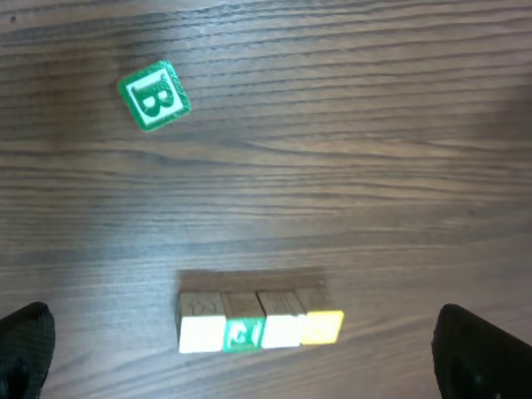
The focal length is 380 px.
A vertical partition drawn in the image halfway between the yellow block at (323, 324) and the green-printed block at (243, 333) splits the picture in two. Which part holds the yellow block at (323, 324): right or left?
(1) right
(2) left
(1) right
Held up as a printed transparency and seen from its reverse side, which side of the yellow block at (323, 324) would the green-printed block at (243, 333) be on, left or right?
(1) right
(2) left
(1) right
